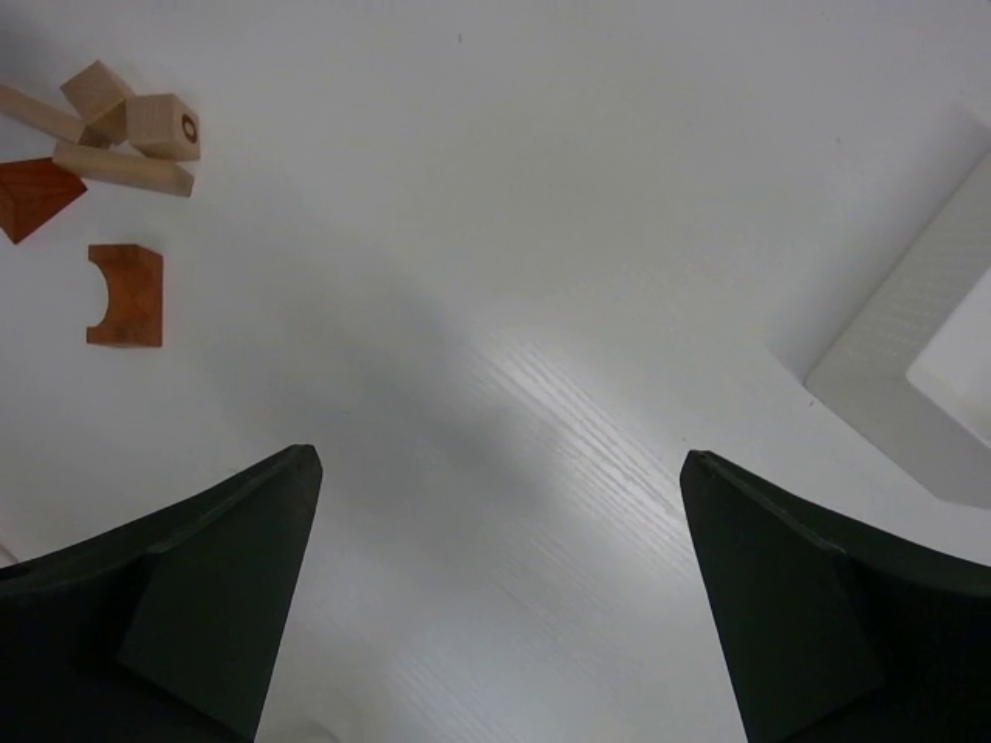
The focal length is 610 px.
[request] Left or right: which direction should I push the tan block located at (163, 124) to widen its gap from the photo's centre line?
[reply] Left
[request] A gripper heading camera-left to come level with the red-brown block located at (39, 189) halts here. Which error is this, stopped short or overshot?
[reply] Stopped short
